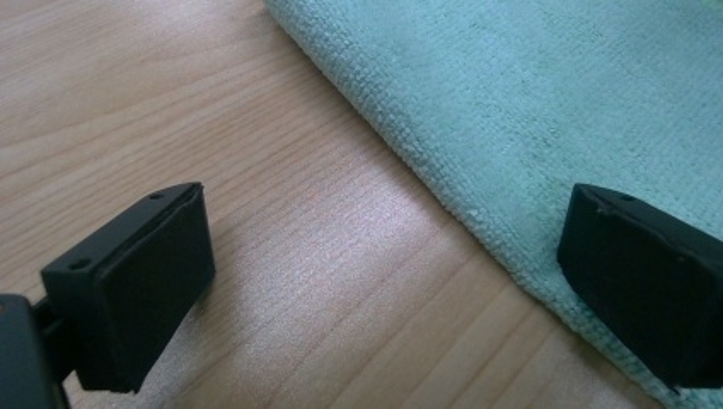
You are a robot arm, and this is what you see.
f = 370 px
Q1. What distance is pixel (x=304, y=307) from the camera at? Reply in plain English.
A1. It's about 3.7 inches away.

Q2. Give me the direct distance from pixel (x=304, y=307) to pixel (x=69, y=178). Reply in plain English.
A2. I get 3.1 inches.

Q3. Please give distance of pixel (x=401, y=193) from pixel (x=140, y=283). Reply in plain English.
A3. About 2.7 inches apart.

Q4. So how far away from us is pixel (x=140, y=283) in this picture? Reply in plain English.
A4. Approximately 2.5 inches.

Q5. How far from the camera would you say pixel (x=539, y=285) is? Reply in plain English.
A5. 3.4 inches from the camera.

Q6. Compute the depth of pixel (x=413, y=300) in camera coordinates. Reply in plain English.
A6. Around 3.7 inches.

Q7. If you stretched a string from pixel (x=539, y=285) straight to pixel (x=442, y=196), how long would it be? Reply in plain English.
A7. About 1.2 inches, straight-line.

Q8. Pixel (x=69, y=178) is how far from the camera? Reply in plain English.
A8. Around 4.1 inches.

